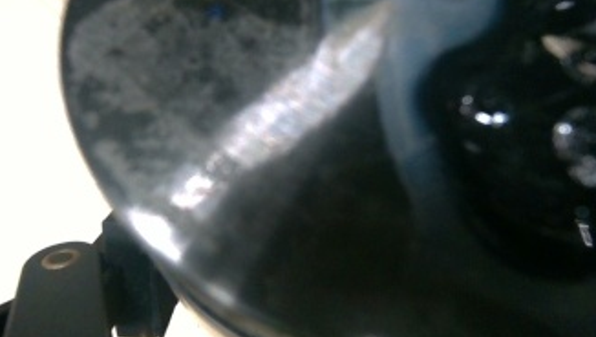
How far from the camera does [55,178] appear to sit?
256 mm

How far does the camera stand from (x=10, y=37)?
259mm

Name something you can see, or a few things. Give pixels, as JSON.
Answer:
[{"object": "dark lid", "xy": [333, 162]}]

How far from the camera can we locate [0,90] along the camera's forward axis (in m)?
0.258

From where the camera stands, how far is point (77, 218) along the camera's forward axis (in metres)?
0.256

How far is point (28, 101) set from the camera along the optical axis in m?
0.258

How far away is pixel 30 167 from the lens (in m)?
0.255

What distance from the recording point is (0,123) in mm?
257

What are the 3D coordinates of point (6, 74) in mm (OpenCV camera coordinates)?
(-199, -64, 259)

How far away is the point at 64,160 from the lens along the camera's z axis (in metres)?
0.257
